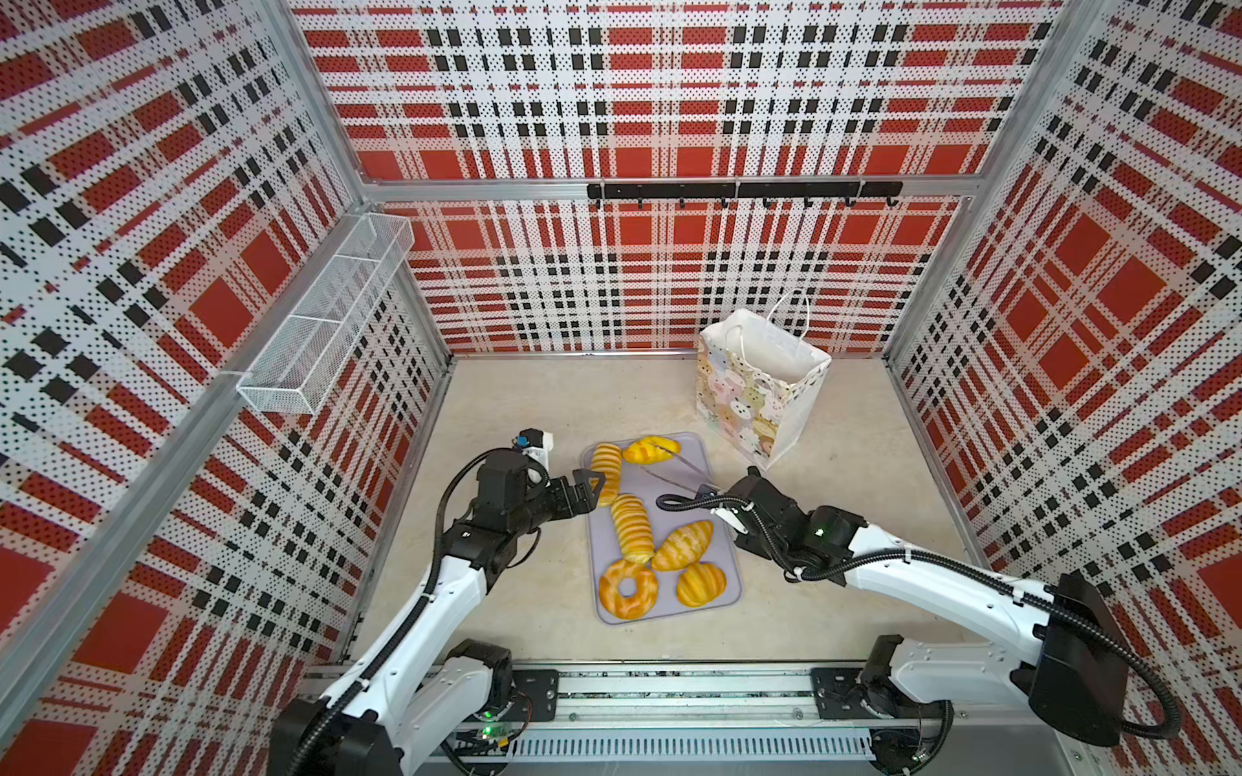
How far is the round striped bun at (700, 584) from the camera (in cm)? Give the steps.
Physical span ≈ 8.6 cm
Edge pixels: (682, 602), (717, 567)
Span in the image = √((717 − 682)² + (602 − 567)²) = 49 px
Focal length ≈ 470 px
Distance = focal length × physical span / span in the image = 470 × 8.6 / 49 = 82.5 cm
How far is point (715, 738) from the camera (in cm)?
71.7
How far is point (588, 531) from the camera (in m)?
0.920
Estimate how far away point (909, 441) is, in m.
1.073
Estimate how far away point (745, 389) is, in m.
0.907
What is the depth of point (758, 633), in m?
0.811
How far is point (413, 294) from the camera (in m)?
1.086
